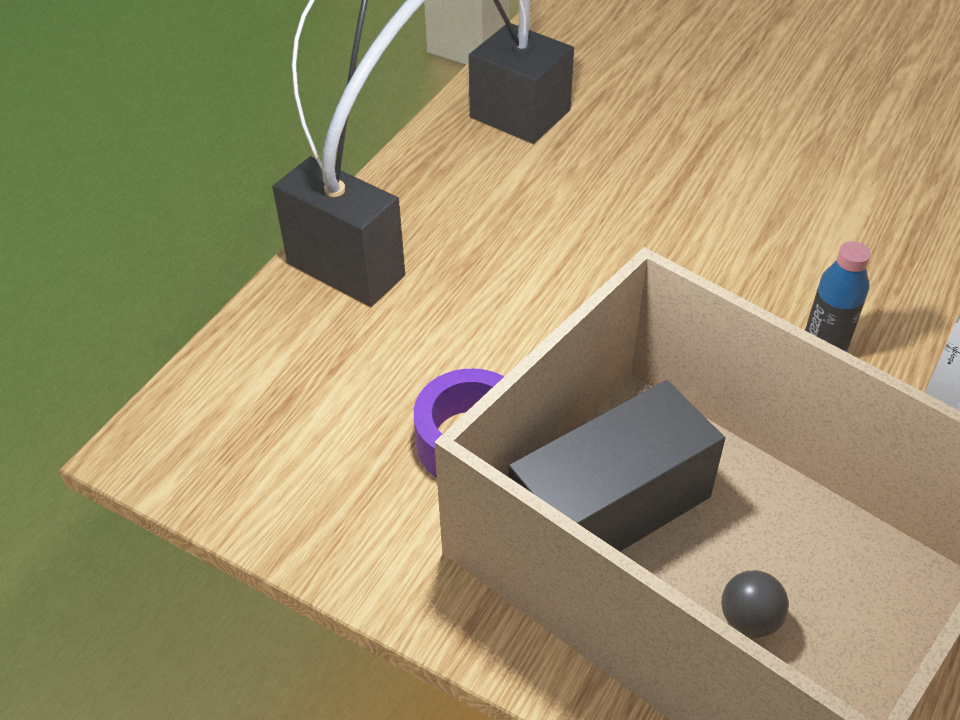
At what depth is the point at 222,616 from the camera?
1698 mm

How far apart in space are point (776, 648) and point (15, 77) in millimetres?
2344

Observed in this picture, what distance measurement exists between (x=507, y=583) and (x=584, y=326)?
0.239 m

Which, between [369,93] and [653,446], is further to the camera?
[369,93]

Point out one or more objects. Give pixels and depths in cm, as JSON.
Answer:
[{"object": "ball", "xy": [755, 603], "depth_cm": 93.7}]

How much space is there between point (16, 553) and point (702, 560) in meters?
1.210

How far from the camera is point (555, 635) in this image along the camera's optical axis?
97.8 cm

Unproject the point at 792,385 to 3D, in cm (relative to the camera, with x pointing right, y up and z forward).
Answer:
(28.6, -2.3, 102.2)

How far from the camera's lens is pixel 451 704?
5.254 feet

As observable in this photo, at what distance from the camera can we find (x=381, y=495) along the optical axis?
3.543 feet

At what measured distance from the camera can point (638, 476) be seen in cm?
97.2

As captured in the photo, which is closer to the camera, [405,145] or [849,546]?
[849,546]

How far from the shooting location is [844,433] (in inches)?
39.95

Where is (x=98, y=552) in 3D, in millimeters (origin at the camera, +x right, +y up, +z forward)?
(-606, -306, 1776)

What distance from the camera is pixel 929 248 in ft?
4.269

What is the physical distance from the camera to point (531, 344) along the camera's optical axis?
1.208 m

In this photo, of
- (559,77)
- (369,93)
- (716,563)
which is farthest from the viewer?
(369,93)

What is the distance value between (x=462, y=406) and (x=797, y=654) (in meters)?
0.398
